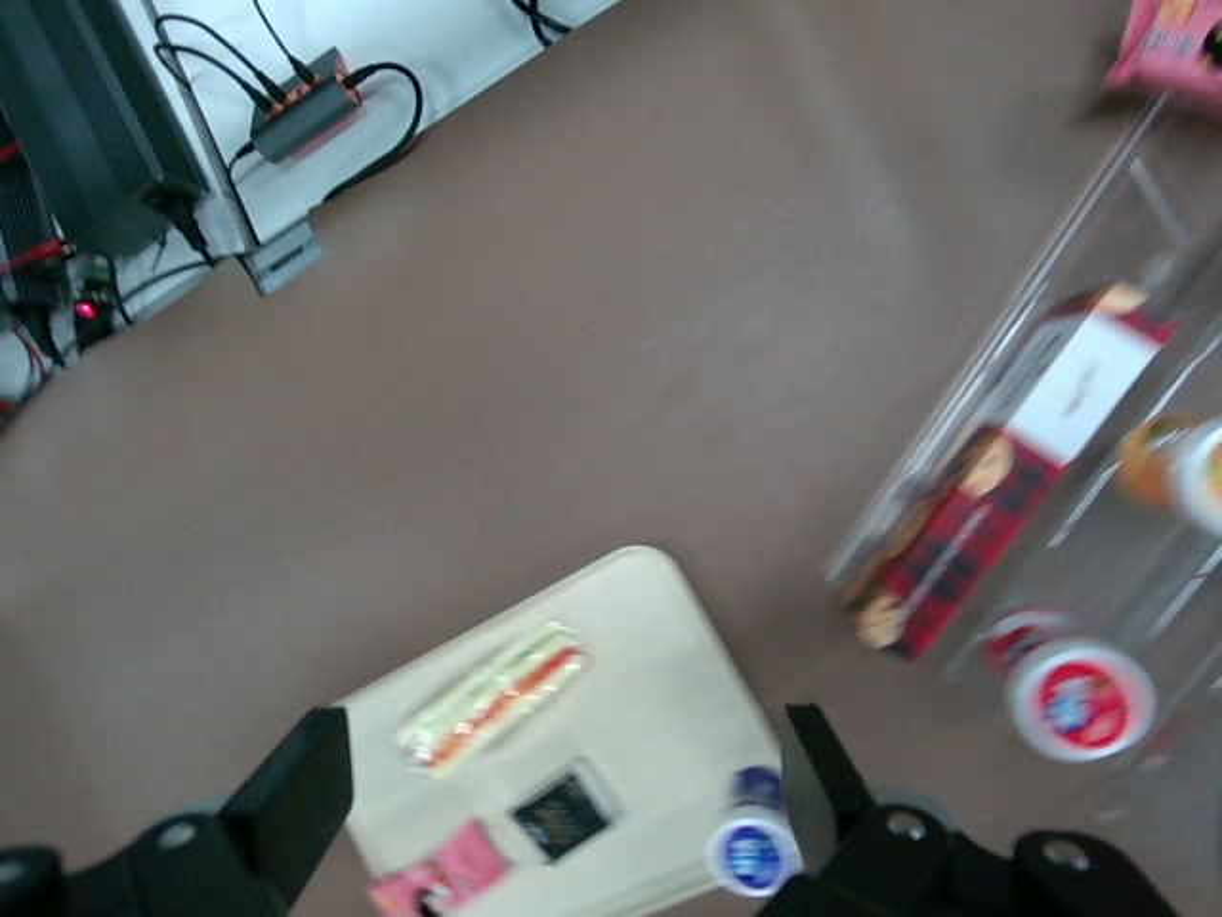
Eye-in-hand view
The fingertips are 0.42 m off the table.
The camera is 0.56 m above the table.
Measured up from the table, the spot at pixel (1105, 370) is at 0.11 m.
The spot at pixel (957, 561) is 0.11 m above the table.
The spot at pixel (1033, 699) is 0.17 m above the table.
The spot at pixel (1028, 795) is 0.00 m above the table.
